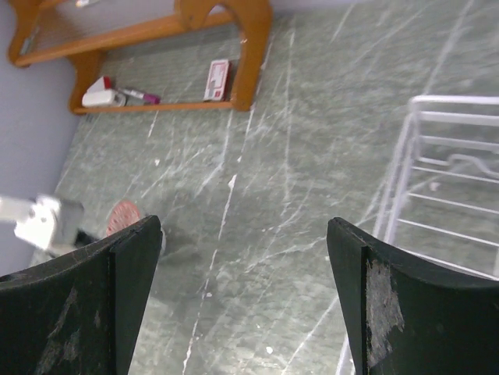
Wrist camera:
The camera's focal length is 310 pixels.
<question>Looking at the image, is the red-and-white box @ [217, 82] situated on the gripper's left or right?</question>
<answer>left</answer>
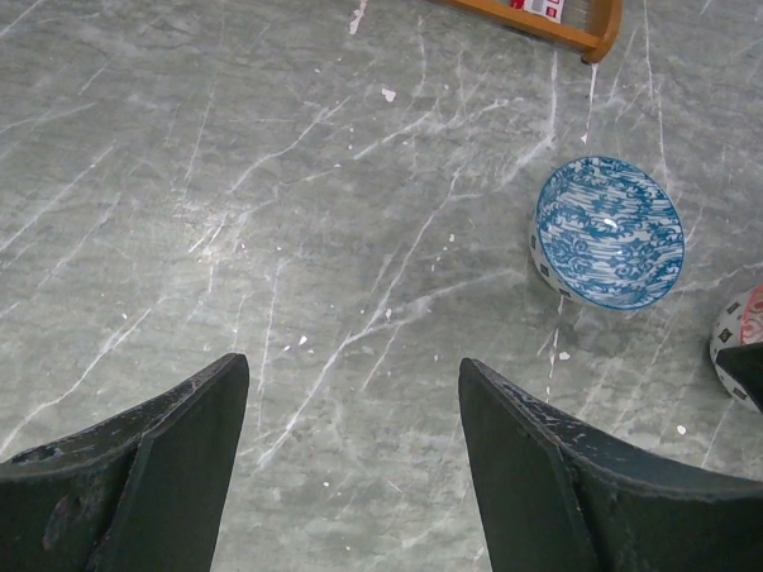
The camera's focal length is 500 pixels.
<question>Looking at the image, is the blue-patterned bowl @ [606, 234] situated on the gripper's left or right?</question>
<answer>right</answer>
